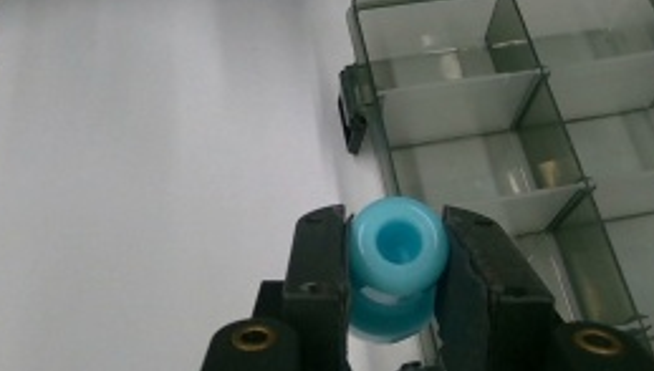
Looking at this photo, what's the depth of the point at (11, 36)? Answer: 274 mm
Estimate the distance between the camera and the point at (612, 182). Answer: 186 mm
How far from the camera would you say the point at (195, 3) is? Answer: 280 mm
